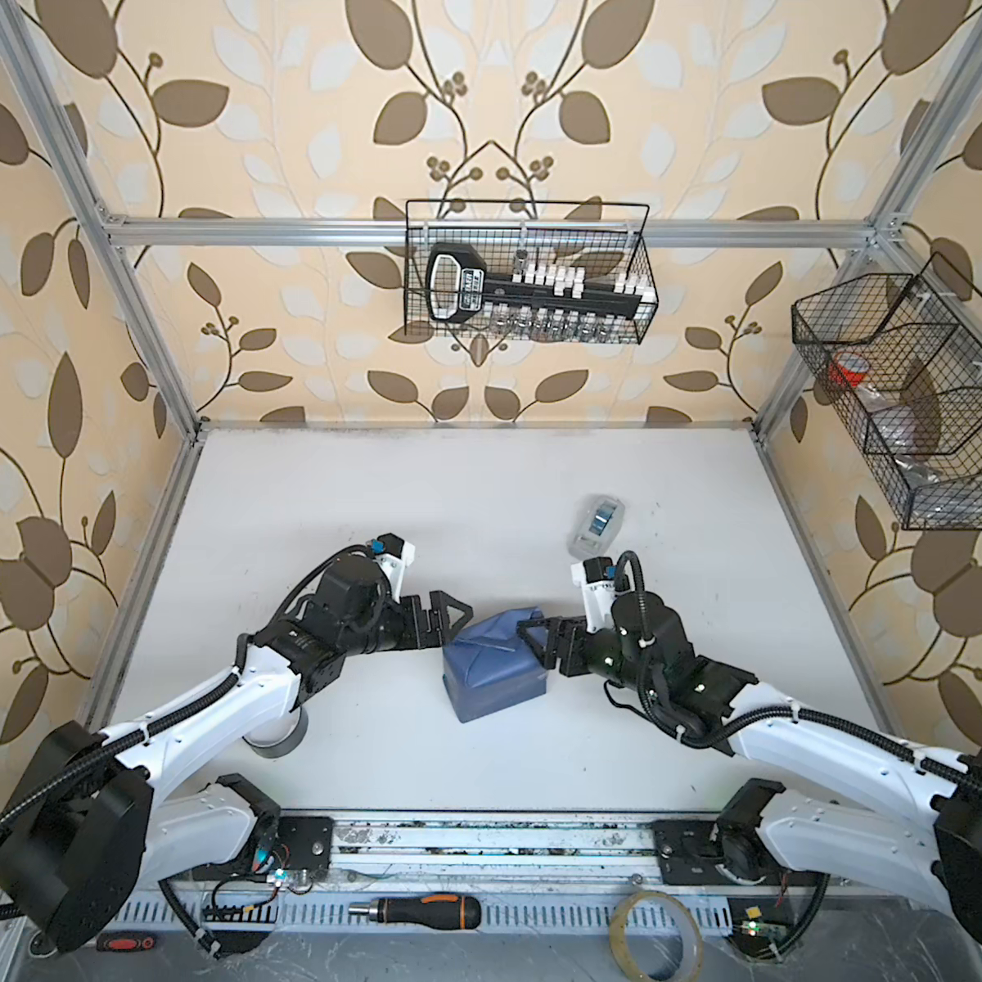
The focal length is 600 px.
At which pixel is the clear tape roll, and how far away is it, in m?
(624, 909), 0.707 m
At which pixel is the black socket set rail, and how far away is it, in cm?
(533, 296), 85.5 cm
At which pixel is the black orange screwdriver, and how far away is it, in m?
(461, 912), 0.689 m
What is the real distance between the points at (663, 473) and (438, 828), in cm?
76.4
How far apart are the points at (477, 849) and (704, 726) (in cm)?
35.1
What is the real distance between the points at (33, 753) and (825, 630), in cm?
103.6
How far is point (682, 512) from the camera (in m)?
1.088
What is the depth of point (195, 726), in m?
0.493
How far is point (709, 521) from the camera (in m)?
1.084
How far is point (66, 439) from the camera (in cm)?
88.4
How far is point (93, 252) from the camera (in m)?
0.942
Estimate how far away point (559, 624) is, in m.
0.738
